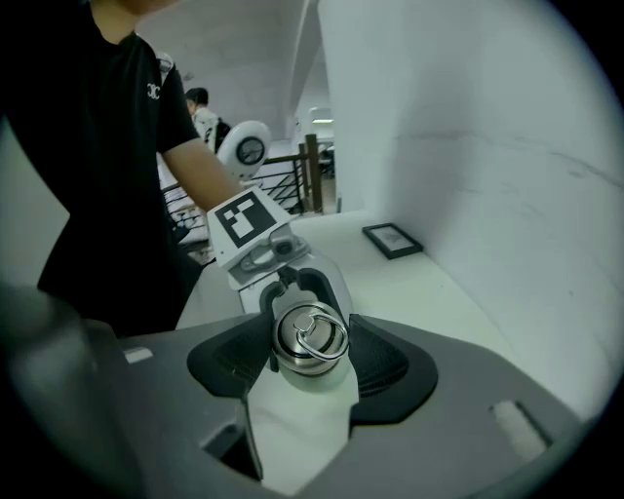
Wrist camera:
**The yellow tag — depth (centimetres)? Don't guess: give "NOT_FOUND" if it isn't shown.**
NOT_FOUND

**Out of the spot at pixel (298, 315) and the spot at pixel (312, 110), which one is the farther away?**
spot at pixel (312, 110)

**is the spot at pixel (369, 295) behind the spot at pixel (343, 149) depth-wise
Return a boolean.**
false

**steel lid visible? Return a boolean.**
true

